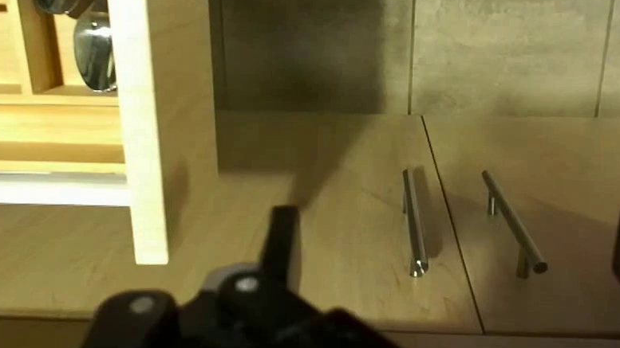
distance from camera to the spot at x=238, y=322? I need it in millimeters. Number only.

108

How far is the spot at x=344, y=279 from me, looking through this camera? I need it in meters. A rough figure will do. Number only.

0.49

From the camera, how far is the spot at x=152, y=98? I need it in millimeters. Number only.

304

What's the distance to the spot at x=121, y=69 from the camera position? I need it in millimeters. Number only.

301

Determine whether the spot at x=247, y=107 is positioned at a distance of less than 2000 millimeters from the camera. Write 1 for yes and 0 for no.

1

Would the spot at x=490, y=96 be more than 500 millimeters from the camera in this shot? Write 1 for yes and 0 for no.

1

